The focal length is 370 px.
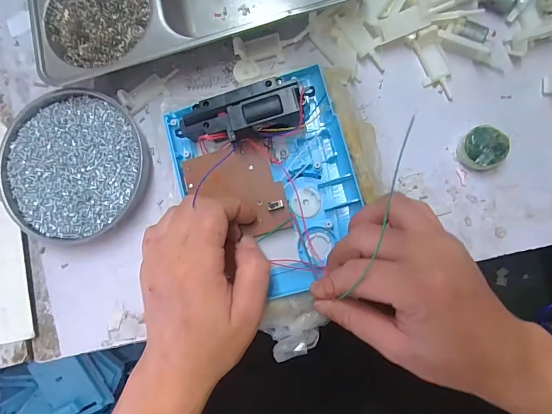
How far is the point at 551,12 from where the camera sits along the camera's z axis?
0.981 ft

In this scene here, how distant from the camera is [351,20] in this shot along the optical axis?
1.056ft

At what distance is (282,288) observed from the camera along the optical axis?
0.286 m

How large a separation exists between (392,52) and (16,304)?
0.403 m

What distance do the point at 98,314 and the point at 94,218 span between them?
0.088m

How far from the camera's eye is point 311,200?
28.7 centimetres

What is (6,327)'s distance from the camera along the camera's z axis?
1.098 ft

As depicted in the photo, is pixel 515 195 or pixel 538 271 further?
pixel 538 271

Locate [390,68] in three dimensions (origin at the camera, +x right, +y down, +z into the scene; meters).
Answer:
(0.099, -0.119, 0.324)

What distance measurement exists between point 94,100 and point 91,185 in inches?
3.03

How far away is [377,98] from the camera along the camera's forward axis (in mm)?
323

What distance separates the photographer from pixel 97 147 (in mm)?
335

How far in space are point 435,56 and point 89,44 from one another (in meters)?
0.300

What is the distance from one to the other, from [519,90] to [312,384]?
315mm

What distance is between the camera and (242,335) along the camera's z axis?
237 millimetres

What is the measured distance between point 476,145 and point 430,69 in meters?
0.076

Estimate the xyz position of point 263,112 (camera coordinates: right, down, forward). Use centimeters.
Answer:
(-0.9, -6.6, 26.1)

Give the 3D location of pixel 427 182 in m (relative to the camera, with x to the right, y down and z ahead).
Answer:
(0.125, -0.020, 0.311)

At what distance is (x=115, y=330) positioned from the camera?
334mm

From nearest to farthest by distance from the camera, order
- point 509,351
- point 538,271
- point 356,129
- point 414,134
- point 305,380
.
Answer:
point 509,351 → point 356,129 → point 414,134 → point 305,380 → point 538,271

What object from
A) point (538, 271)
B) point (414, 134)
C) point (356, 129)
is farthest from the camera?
point (538, 271)

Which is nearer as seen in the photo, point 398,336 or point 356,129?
point 398,336

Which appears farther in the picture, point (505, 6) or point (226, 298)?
point (505, 6)
